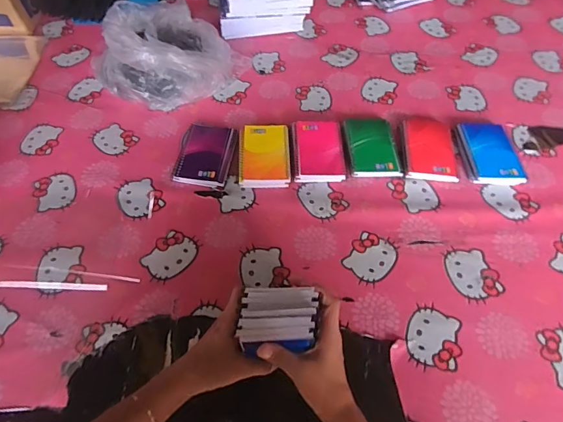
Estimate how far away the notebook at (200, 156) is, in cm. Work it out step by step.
Edge pixels: (211, 125), (197, 186)
Actual size ≈ 11.7 cm
Size in pixels = √((211 - 197)² + (186 - 125)²) = 63 px
Focal length ≈ 420 px
Depth = focal length × actual size / size in pixels = 420 × 11.7 / 63 = 78.0 cm
